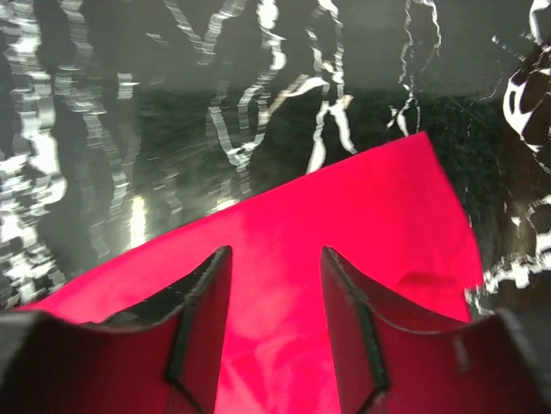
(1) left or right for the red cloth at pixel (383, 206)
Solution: right
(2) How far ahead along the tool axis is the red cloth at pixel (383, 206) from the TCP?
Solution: about 4.3 cm
